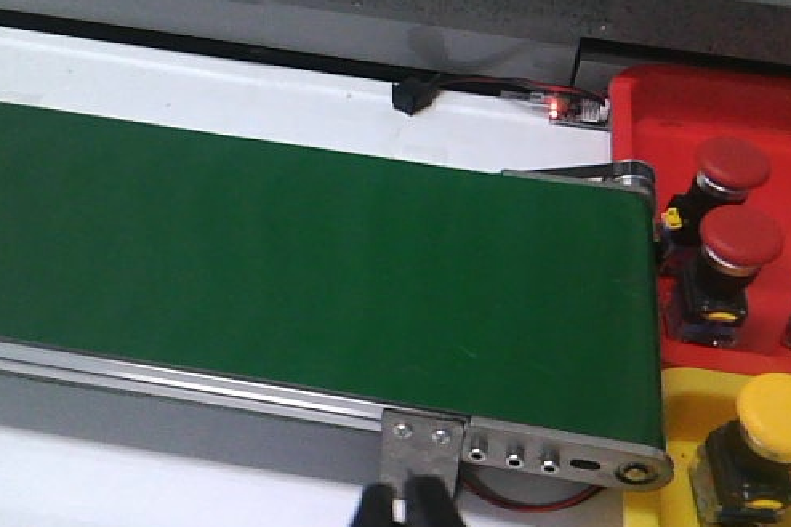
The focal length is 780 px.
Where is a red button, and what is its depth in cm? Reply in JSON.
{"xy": [734, 162], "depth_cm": 40.1}
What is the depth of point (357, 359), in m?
0.324
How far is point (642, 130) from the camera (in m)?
0.539
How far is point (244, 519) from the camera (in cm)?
35.3
